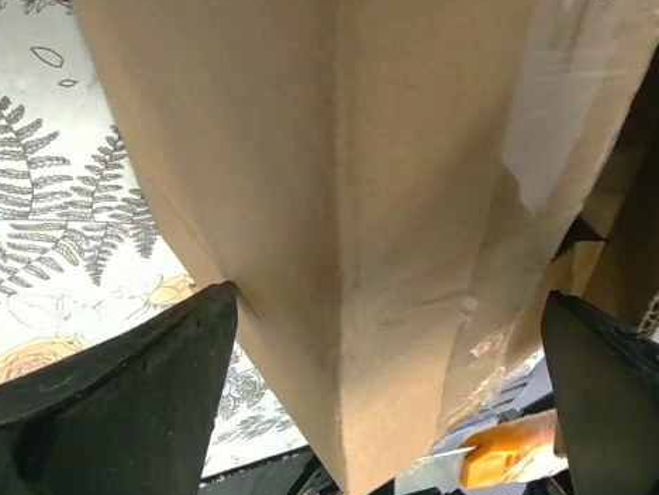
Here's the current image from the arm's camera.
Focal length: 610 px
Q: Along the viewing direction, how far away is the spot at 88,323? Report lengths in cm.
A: 24.1cm.
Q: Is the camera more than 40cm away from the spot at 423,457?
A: No.
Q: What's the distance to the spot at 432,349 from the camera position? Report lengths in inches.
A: 5.1in.
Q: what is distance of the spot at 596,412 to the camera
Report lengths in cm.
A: 10.3cm.
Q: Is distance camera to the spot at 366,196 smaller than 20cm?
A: Yes.
